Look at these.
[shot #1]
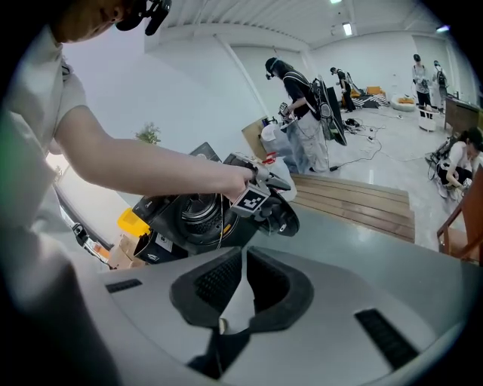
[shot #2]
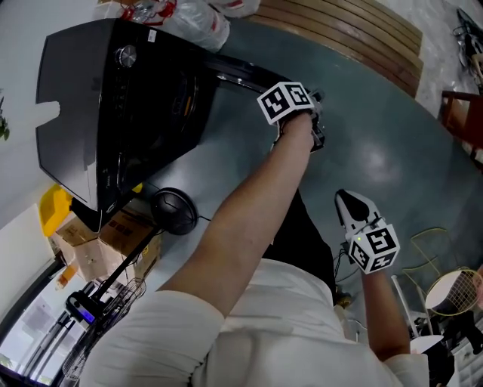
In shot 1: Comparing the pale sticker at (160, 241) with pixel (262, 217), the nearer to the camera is pixel (262, 217).
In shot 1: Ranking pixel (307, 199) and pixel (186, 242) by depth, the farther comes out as pixel (307, 199).
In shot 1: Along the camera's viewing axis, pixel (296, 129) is 134.2 centimeters out.
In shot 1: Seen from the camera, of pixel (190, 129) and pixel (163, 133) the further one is pixel (190, 129).
